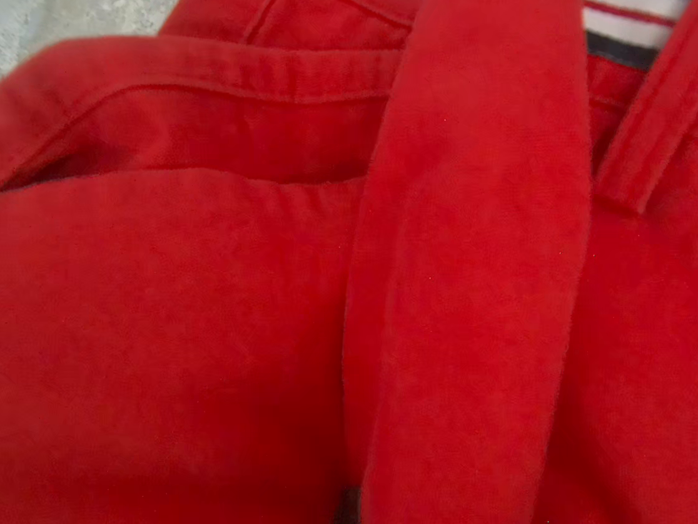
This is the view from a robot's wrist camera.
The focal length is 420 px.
> What's the z-distance of point (617,399) from the camera? Report lengths in millimeters. Just the number.
76
> Say the depth of point (518,198). Report lengths in millimeters. Just the number.
70
> Say how far point (518,198) is from point (37,11). Report lengths in millimeters. Just the number.
247
